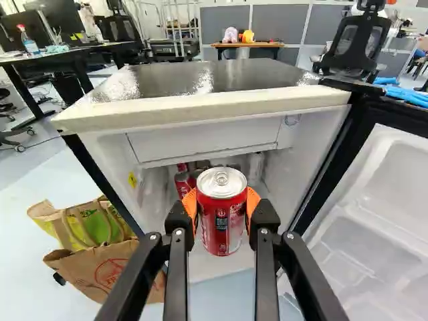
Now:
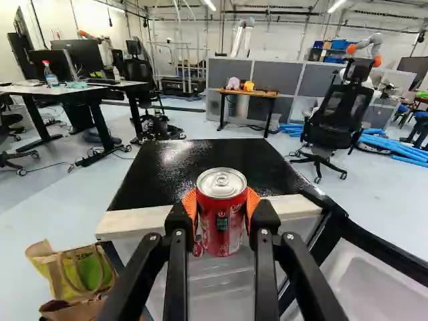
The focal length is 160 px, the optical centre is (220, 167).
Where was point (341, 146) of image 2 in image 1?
hidden
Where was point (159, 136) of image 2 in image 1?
hidden
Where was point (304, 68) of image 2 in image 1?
[310, 10]
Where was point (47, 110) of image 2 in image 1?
[37, 89]
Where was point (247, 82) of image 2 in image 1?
[246, 32]
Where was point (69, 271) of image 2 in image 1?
[76, 230]
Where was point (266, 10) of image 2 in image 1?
out of view
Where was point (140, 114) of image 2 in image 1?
hidden
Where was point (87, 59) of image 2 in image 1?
[64, 18]
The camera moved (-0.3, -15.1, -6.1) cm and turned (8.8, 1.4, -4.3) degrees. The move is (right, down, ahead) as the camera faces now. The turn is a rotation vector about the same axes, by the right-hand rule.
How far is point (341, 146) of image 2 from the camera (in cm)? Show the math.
Match in image 1: hidden, so can't triangulate
Estimated depth ≈ 174.3 cm
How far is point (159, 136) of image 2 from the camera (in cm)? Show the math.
Match in image 1: hidden, so can't triangulate
Estimated depth ≈ 227.2 cm
